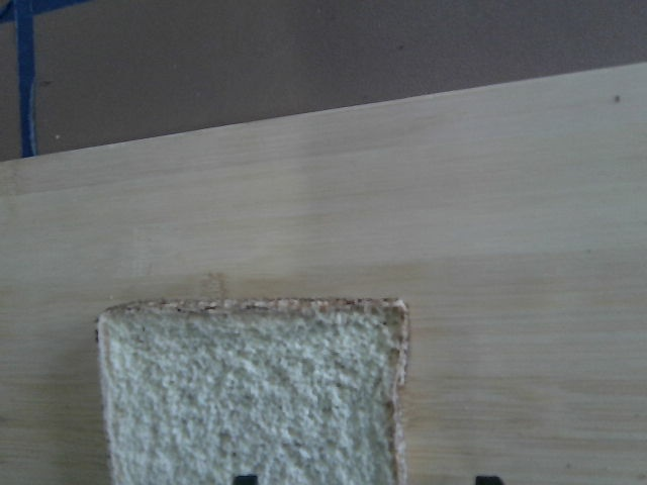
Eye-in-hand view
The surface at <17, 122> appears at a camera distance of 0.215 metres.
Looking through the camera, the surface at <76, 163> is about 0.190 metres away.
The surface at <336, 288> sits 0.162 metres from the camera.
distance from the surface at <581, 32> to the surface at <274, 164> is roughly 0.112 metres
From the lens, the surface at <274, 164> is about 0.169 metres away.
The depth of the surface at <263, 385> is 0.162 metres.
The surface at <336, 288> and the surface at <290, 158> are 0.049 metres apart.
